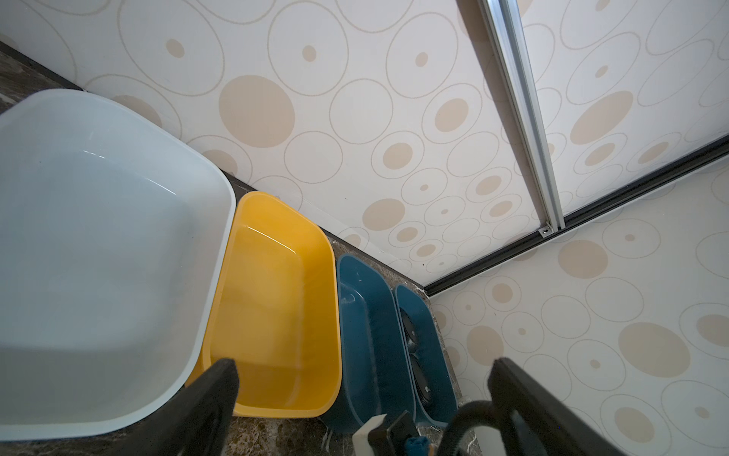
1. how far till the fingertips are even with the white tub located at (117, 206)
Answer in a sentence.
Along where the gripper points, the separation between its tips and the white tub located at (117, 206) is 0.178 metres.
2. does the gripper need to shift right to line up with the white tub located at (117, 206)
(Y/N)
N.
